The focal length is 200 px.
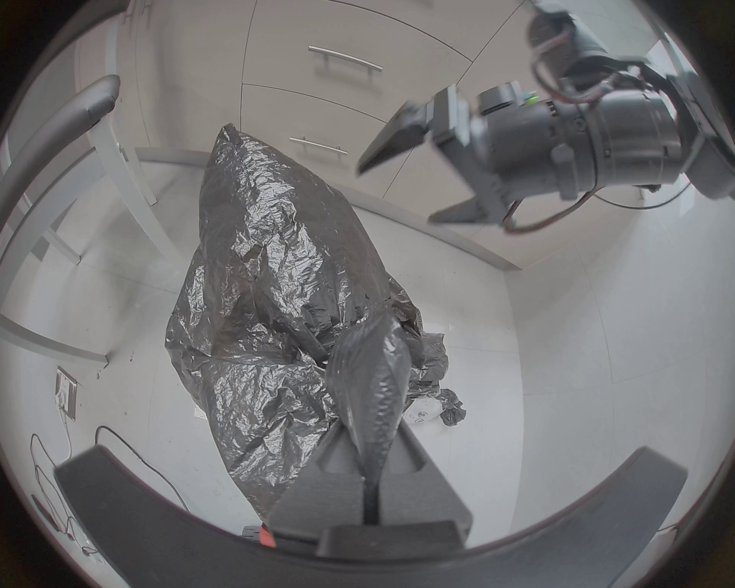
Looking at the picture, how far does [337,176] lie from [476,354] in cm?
76.4

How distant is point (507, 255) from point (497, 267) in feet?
0.55

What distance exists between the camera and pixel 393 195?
59.0 cm

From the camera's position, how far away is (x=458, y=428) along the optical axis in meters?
0.52

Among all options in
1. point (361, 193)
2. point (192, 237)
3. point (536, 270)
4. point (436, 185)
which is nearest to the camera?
point (192, 237)

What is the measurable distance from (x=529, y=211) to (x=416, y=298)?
513 millimetres

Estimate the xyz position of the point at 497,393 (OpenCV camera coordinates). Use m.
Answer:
(0.496, 0.382, 0.631)

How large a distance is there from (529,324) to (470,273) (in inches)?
14.67

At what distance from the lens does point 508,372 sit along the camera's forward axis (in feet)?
2.28

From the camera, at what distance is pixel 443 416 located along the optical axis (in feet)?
1.70

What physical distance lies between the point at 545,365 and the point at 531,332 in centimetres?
16.2

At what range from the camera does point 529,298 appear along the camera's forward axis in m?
0.77

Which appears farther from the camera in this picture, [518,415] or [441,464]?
[518,415]

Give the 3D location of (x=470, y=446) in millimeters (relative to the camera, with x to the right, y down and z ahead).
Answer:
(341, 507, 512)

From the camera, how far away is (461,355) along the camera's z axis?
0.63m

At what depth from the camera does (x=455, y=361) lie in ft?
1.99

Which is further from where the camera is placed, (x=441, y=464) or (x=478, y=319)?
(x=478, y=319)

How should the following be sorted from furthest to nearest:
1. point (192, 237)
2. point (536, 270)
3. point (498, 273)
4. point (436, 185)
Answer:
point (498, 273), point (536, 270), point (436, 185), point (192, 237)

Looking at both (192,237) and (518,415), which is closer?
(192,237)

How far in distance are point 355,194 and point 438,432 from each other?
813mm

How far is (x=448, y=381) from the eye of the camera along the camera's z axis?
1.874 feet

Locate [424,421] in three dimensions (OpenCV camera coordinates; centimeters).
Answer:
(16.2, 36.2, 49.5)

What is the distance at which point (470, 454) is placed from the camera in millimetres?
500
